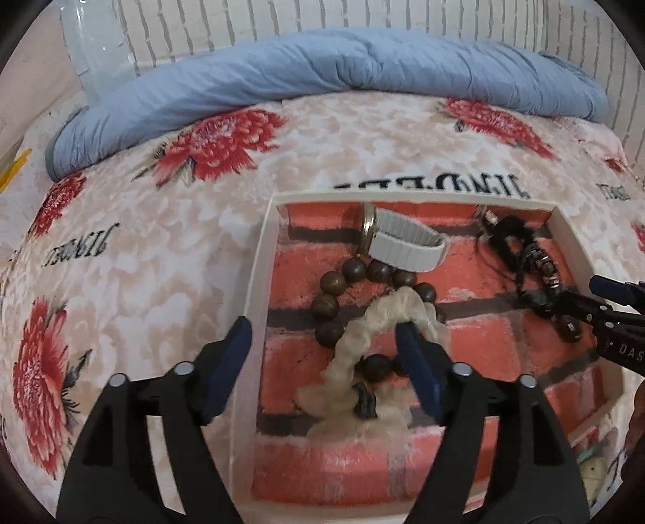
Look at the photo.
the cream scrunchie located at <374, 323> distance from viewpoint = 4.8 inches
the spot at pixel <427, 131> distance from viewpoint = 13.4 inches
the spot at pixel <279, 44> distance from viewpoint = 15.7 inches
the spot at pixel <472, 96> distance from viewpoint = 17.4 inches
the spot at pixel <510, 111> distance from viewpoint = 17.6 inches
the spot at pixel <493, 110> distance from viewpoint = 17.0 inches
